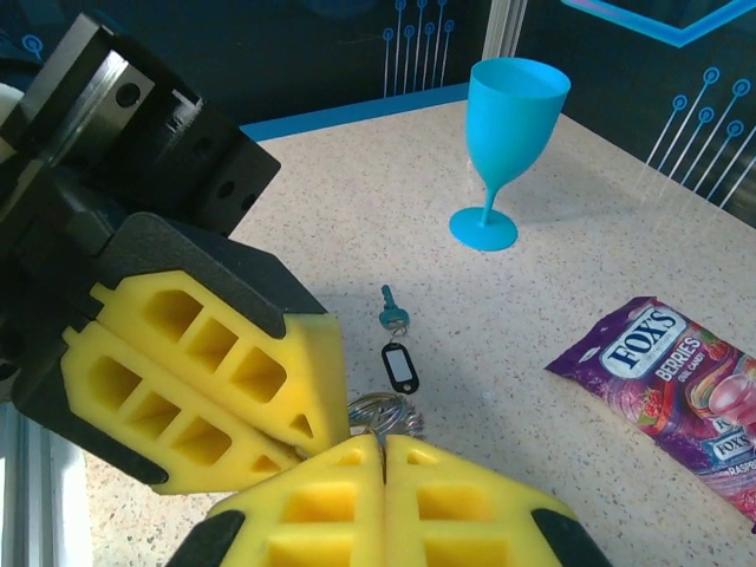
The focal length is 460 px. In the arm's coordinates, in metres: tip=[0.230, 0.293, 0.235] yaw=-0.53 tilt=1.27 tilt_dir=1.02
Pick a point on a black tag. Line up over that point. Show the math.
Black tag: at (401, 367)
Spot straight below the gripper: below the image
Offset right in the image ~ 0.028 m
Offset up in the image ~ 0.184 m
Image right, in the arm's axes = (cos(yaw), sin(yaw)) = (cos(-0.53), sin(-0.53)) = (0.863, -0.506)
Image up, in the arm's axes = (-sin(yaw), cos(yaw)) = (0.506, 0.863)
Move = offset right * image right + offset up * image up = 0.028 * (0.863, -0.506) + 0.184 * (0.506, 0.863) = (0.117, 0.145) m
Target = tip + move = (0.230, 0.293) + (0.117, 0.145) = (0.347, 0.438) m
Distance to move = sqrt(0.117**2 + 0.145**2) = 0.186 m
Already lined up (within 0.02 m)? 0.186 >= 0.02, so no
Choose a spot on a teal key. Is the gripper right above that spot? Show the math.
Teal key: at (392, 314)
Spot straight below the gripper: below the image
Offset right in the image ~ 0.023 m
Offset up in the image ~ 0.240 m
Image right, in the arm's axes = (cos(yaw), sin(yaw)) = (cos(-0.53), sin(-0.53)) = (0.863, -0.506)
Image up, in the arm's axes = (-sin(yaw), cos(yaw)) = (0.506, 0.863)
Move = offset right * image right + offset up * image up = 0.023 * (0.863, -0.506) + 0.240 * (0.506, 0.863) = (0.141, 0.195) m
Target = tip + move = (0.230, 0.293) + (0.141, 0.195) = (0.371, 0.488) m
Distance to move = sqrt(0.141**2 + 0.195**2) = 0.241 m
Lined up (within 0.02 m)? 0.241 >= 0.02, so no
